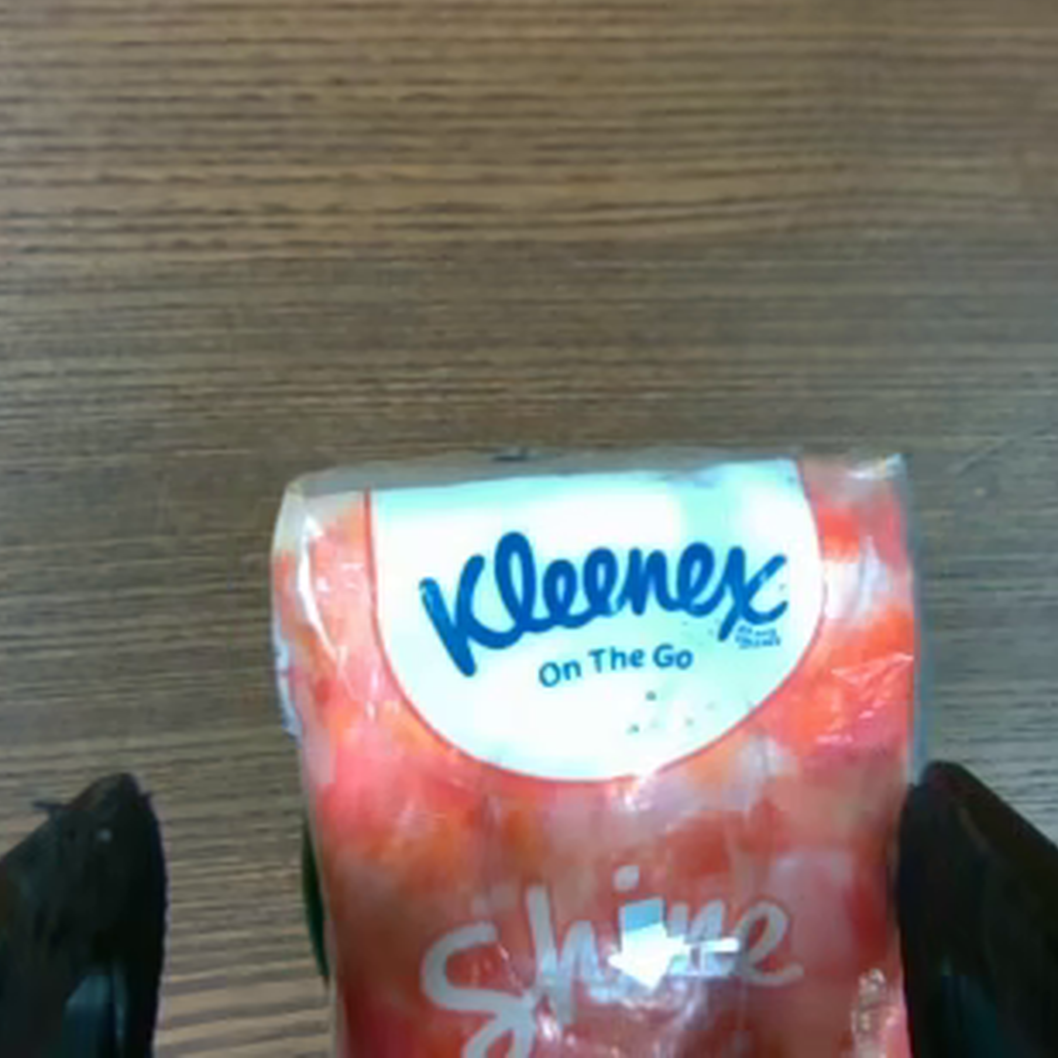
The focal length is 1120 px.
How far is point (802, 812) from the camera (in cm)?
8.7
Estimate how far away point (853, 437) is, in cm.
21.2
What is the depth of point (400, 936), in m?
0.084
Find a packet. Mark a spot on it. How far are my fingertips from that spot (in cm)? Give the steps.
Where the fingertips would meet: pixel (547, 837), depth ≈ 9.5 cm
Packet: pixel (599, 644), depth ≈ 8.3 cm
Ahead = object depth - fingertip depth = 8.3 - 9.5 = -1.2 cm
Right of the fingertips ≈ 0.4 cm
Down from the fingertips ≈ -1.9 cm
Total distance = sqrt(ahead^2 + right^2 + down^2) = sqrt((-1.2)^2 + 0.4^2 + (-1.9)^2) = 2.3 cm
